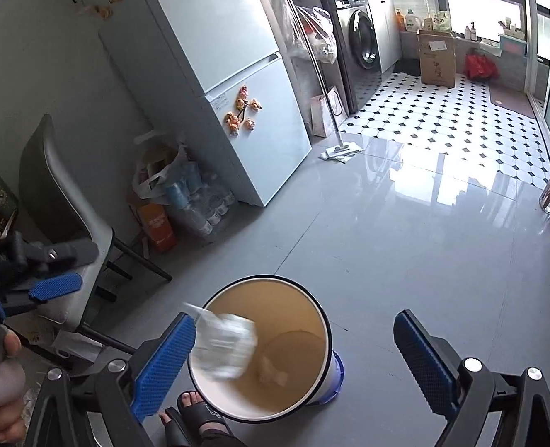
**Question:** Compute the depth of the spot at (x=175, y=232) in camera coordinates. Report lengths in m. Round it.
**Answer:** 1.21 metres.

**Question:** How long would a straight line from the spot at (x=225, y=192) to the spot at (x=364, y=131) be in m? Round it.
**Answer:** 0.83 metres.

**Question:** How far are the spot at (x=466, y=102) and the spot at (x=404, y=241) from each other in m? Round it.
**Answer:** 1.35 metres.

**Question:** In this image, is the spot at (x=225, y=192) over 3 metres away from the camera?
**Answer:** No.

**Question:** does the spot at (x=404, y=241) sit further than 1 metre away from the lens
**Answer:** No.

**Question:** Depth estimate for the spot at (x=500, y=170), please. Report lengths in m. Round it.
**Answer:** 0.83 metres.

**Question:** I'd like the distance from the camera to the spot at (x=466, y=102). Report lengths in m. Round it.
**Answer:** 1.26 metres.

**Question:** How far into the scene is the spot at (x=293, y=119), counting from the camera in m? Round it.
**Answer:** 1.10 metres.

